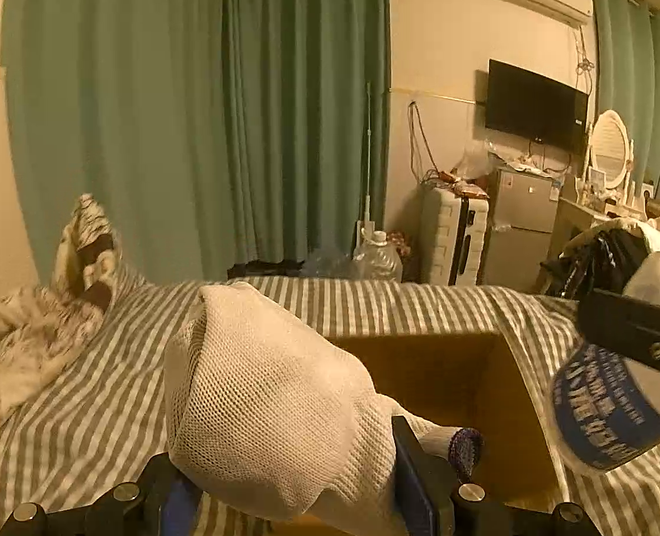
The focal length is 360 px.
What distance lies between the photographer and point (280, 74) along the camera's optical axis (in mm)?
1933

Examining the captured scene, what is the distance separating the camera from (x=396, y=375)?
0.364 meters

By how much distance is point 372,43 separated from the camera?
6.085 feet

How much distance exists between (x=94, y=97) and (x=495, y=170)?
1798mm

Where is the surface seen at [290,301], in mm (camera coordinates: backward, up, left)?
(-579, -53, 64)

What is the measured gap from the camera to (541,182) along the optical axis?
66.43 inches

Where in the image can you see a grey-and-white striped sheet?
[88,398]

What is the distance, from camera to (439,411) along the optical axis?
384 mm

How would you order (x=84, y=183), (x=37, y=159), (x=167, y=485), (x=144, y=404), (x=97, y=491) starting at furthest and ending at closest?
1. (x=84, y=183)
2. (x=37, y=159)
3. (x=144, y=404)
4. (x=97, y=491)
5. (x=167, y=485)

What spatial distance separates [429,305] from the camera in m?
0.565

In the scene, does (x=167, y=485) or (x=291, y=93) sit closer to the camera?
(x=167, y=485)

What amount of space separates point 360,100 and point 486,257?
114.5 cm

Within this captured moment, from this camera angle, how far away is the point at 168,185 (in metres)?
1.251

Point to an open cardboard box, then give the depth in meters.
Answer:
[435,363], 0.356 meters

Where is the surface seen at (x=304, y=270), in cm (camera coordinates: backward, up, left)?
(-186.2, -1.0, 13.3)

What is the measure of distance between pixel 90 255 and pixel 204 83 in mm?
1516

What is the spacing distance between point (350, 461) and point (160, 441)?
1.143ft

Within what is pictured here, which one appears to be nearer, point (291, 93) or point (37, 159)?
point (37, 159)

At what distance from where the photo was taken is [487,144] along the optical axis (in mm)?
1969
